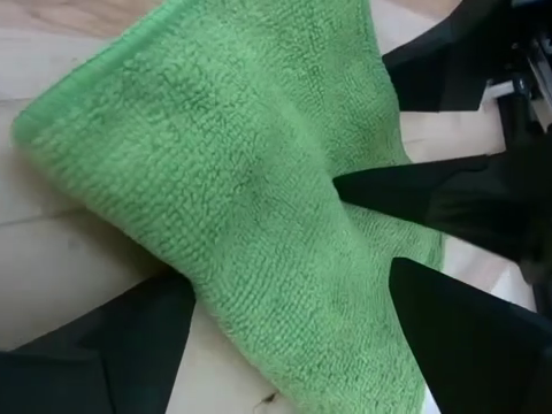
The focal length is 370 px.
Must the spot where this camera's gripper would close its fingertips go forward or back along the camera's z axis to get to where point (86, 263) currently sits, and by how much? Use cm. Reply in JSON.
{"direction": "back", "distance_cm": 2.7}

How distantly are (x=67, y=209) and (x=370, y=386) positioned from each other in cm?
12.2

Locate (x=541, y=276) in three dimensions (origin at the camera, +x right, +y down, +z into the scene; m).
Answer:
(0.085, 0.022, 0.124)

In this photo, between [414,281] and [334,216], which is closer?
[414,281]

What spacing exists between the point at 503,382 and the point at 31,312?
0.090 meters

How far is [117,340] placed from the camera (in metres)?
0.061

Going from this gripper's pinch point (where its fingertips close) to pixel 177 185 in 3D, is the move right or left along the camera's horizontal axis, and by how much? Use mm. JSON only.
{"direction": "left", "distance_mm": 28}

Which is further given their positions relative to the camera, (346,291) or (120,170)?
(346,291)

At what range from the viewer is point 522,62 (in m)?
0.156

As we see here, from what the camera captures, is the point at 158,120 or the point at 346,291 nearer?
the point at 158,120

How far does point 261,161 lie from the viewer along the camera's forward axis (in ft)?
0.364

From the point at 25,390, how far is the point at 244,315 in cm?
6.7

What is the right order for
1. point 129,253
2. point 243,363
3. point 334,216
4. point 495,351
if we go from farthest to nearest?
point 334,216, point 243,363, point 129,253, point 495,351

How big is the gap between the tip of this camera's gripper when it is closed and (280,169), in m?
0.033

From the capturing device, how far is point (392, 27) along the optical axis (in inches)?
8.06

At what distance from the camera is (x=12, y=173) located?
7.4cm

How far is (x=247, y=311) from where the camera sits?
0.105 meters

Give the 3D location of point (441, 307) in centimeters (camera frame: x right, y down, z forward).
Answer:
(3.6, 2.2, 8.3)

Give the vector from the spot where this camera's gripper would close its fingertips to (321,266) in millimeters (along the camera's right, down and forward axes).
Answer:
(12, 0, 20)

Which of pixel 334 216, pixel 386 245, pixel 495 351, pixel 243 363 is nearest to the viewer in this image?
pixel 495 351

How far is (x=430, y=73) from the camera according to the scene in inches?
6.38

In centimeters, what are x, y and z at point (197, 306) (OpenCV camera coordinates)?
(-2.2, 2.8, 10.3)

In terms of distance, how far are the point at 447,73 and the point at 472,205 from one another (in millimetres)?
69

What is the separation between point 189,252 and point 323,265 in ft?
0.182

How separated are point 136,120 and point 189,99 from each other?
0.60 inches

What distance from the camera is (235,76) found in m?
0.105

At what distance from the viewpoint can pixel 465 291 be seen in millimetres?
83
